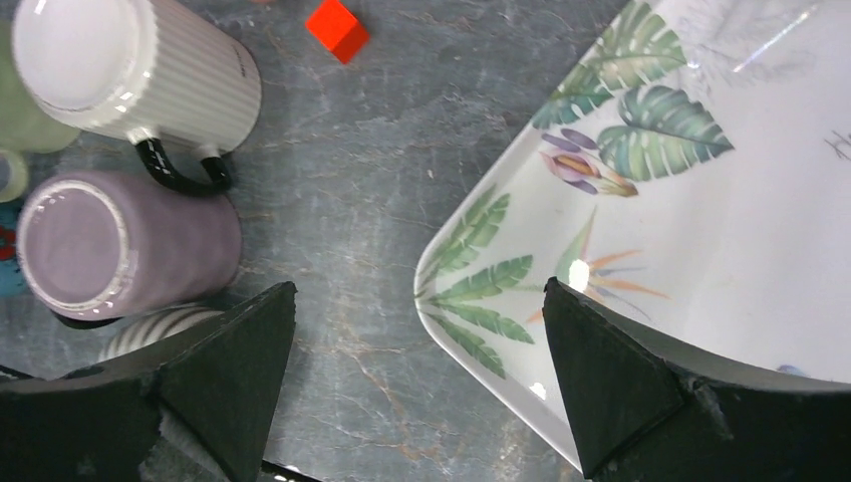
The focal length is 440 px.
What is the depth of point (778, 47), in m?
0.235
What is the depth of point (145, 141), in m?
0.235
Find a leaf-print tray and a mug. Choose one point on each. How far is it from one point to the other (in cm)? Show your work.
Leaf-print tray: at (663, 195), depth: about 24.8 cm
Mug: at (131, 246), depth: about 22.4 cm
Difference in the image plane: about 29.2 cm
Depth difference = 24.8 - 22.4 = 2.4 cm
Total distance = sqrt(difference in the image plane^2 + depth difference^2) = sqrt(29.2^2 + 2.4^2) = 29.3 cm
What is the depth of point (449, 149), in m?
0.277
